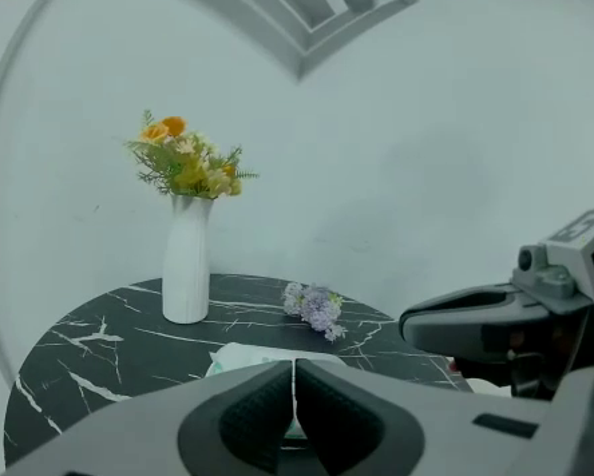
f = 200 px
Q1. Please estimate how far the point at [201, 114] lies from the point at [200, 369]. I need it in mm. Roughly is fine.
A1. 670 mm

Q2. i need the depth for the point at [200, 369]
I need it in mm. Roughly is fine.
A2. 231 mm

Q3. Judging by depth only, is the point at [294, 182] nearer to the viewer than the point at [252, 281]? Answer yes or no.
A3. no

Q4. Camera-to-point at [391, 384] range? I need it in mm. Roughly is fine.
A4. 61 mm

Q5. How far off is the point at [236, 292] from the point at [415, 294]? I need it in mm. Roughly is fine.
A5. 532 mm

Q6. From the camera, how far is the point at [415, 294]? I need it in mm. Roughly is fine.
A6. 540 mm

